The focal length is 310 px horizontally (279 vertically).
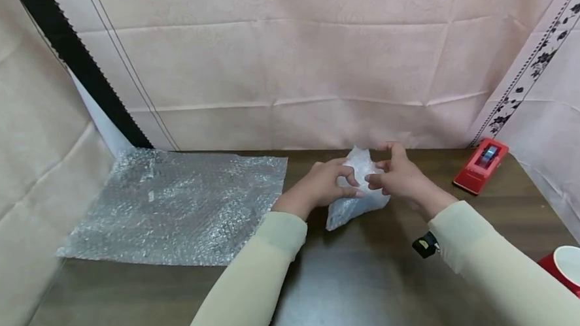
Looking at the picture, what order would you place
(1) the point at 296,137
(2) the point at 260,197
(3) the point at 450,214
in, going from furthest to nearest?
(1) the point at 296,137 > (2) the point at 260,197 > (3) the point at 450,214

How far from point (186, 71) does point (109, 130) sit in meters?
0.257

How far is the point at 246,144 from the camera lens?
30.92 inches

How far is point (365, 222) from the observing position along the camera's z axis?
0.642m

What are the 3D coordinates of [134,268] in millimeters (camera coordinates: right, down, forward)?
(-282, 212, 598)

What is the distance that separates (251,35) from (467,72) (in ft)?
1.516

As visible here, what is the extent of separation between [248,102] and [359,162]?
0.915ft

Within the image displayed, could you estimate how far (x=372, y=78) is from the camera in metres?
0.622

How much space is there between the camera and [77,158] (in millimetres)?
652

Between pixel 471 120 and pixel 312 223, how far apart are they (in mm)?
471

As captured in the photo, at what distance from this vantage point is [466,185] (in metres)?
0.682

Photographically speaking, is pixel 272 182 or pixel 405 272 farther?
pixel 272 182

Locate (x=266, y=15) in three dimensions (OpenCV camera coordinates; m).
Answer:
(-0.041, -0.291, 0.542)

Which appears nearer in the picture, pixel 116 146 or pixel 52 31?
pixel 52 31

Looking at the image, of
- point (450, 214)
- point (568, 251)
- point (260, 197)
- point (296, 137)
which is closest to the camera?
point (450, 214)

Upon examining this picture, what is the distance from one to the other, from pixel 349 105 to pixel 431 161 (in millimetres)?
293

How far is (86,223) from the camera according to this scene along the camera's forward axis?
2.163ft

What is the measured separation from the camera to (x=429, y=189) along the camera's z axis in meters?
0.441

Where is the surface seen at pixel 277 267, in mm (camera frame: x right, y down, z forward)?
(-17, 161, 444)

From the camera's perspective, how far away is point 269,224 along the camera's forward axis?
0.479 meters

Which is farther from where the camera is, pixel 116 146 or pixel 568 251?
pixel 116 146

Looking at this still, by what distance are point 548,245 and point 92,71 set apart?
3.205ft

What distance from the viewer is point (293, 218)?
48.2 centimetres
